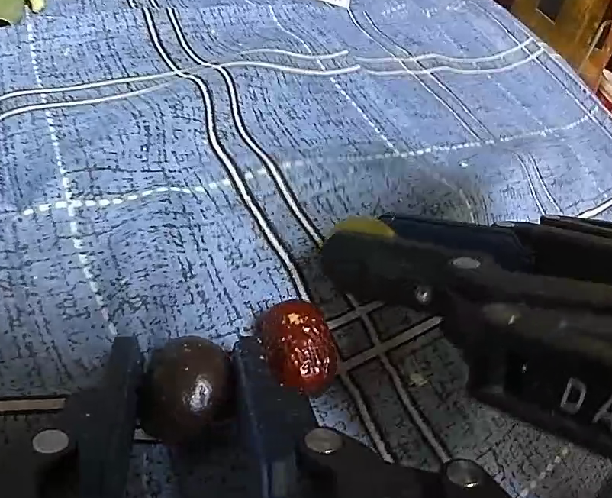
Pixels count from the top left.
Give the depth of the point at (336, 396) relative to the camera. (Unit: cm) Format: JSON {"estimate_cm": 14.0}
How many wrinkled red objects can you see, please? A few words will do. Just one
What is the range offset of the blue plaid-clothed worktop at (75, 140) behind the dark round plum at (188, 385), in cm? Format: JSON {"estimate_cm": 6.0}
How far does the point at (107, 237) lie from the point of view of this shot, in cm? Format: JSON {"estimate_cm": 14.8}
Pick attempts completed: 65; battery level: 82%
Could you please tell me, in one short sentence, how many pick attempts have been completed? 65 pick attempts have been completed.
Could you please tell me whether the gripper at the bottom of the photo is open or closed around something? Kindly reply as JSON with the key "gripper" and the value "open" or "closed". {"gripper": "closed"}
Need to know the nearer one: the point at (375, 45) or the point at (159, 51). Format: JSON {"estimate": "point at (159, 51)"}
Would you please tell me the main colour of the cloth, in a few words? Mostly blue
